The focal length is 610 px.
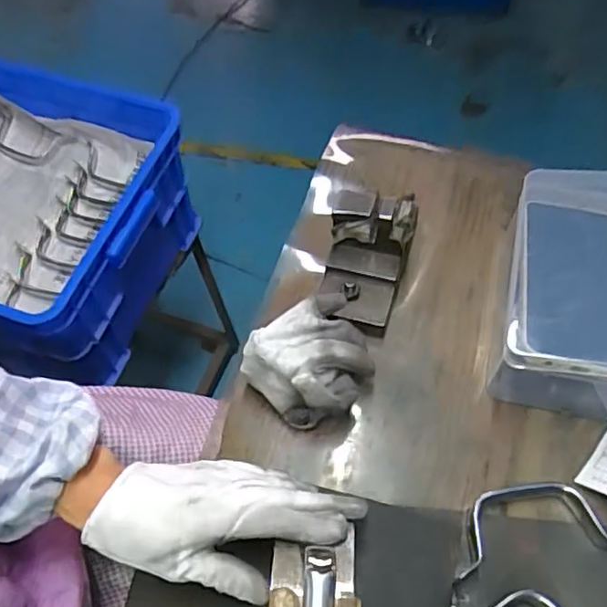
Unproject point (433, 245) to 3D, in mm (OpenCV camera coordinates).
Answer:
(120, -51, 570)

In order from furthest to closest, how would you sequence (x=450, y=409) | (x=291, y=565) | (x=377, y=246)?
(x=377, y=246)
(x=450, y=409)
(x=291, y=565)

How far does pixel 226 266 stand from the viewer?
155.3 cm

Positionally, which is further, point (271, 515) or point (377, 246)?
point (377, 246)

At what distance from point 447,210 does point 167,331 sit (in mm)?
922

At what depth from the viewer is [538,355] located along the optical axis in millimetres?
411

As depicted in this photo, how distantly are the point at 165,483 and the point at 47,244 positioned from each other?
536mm

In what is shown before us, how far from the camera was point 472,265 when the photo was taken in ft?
1.82

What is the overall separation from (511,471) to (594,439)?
0.07 m

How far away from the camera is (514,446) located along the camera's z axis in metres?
0.46

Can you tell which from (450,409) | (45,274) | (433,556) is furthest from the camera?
(45,274)

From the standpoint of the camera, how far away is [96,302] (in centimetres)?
72.1

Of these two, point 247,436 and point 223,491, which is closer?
point 223,491

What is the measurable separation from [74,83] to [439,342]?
611 mm

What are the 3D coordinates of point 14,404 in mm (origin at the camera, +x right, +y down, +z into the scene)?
(-184, 66, 387)

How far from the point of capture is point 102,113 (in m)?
0.87

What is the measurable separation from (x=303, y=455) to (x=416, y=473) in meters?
0.09

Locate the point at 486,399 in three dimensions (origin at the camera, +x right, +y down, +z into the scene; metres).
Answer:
(0.147, 0.078, 0.479)

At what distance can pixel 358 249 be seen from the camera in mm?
528

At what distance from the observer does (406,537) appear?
1.378ft

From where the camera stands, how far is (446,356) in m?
0.50

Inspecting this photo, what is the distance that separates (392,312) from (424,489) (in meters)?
0.15

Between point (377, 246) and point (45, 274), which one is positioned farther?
point (45, 274)
